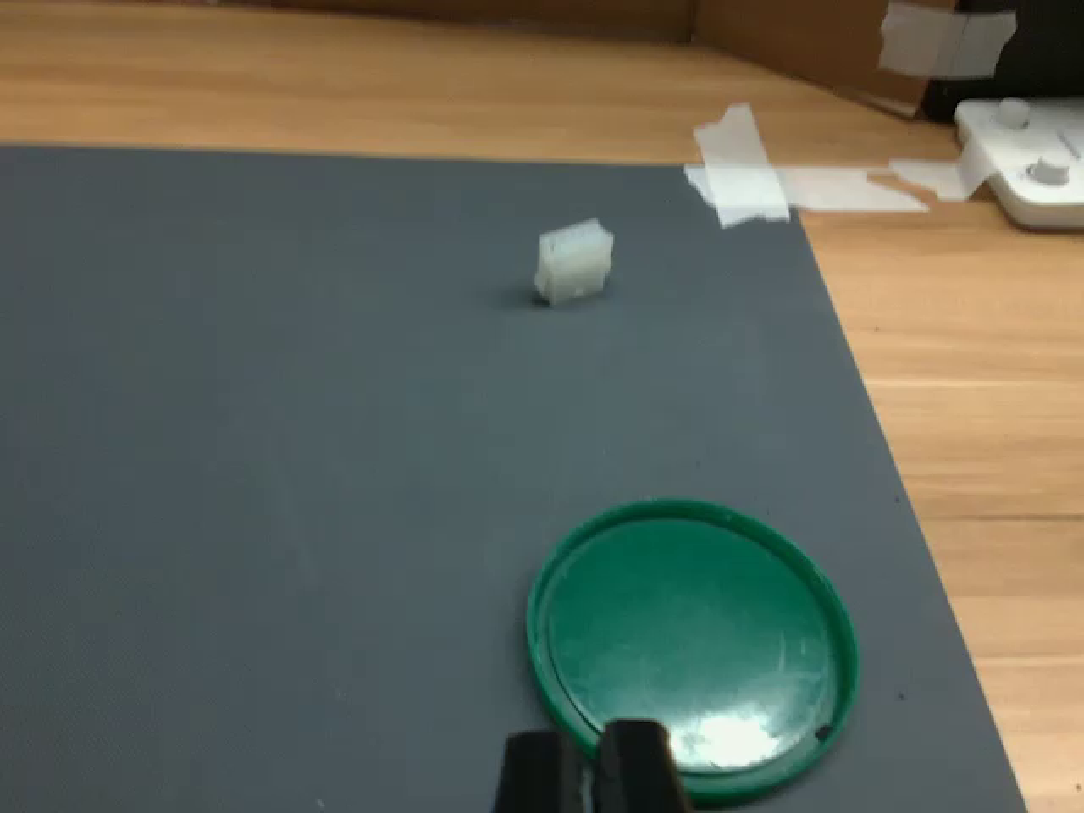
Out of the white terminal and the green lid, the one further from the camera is the white terminal.
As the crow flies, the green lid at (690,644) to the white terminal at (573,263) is 14.8 cm.
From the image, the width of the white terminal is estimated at 2.9 cm.
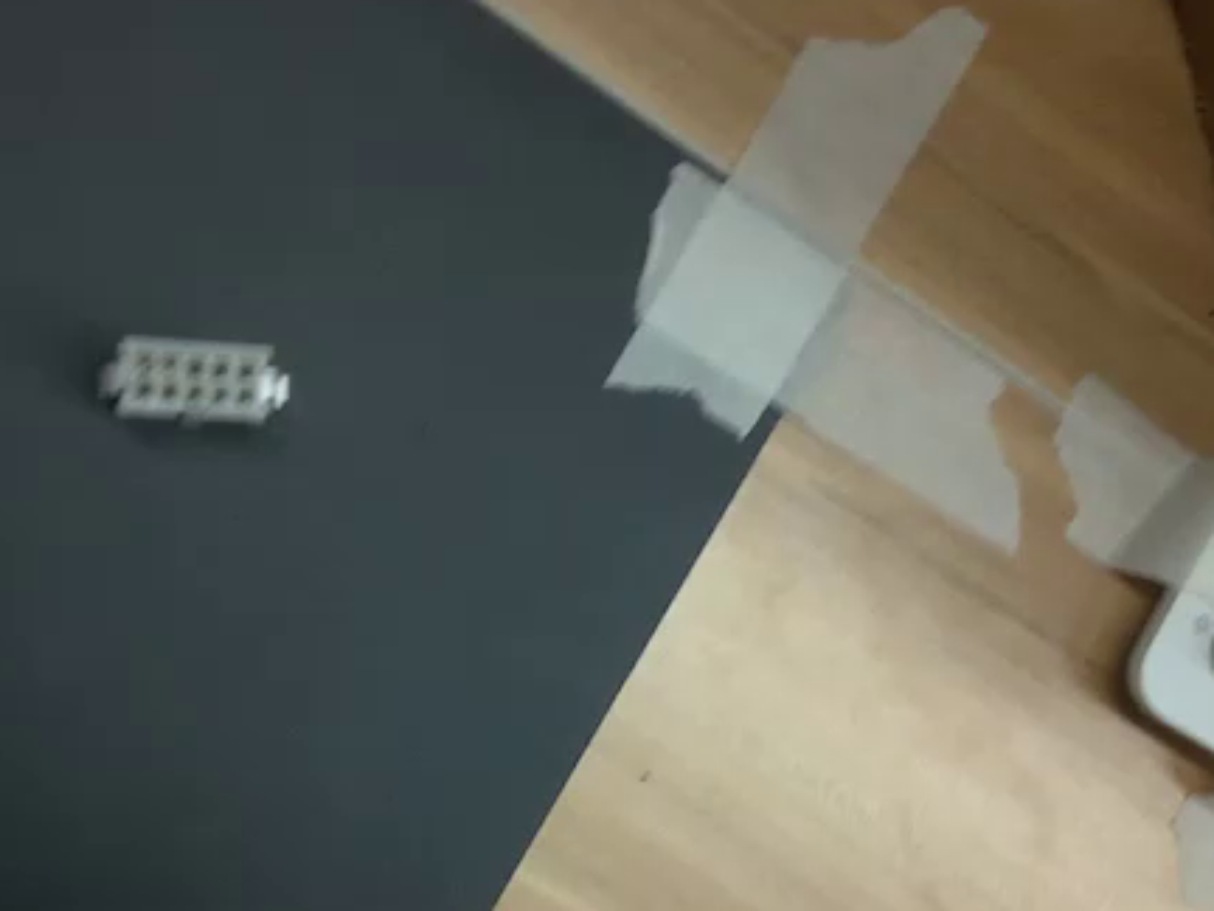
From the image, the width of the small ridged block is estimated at 1.4 cm.
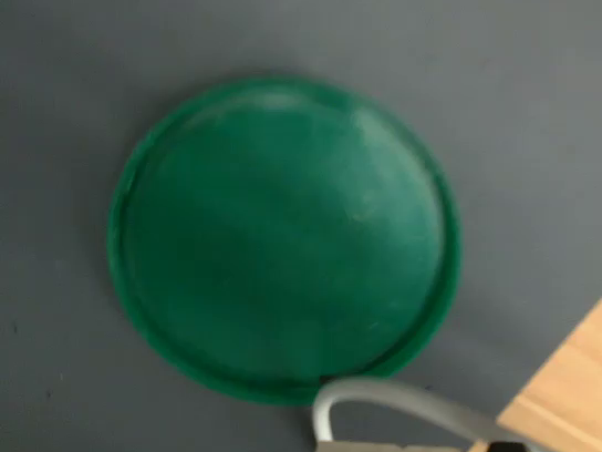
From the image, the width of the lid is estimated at 8.8 cm.
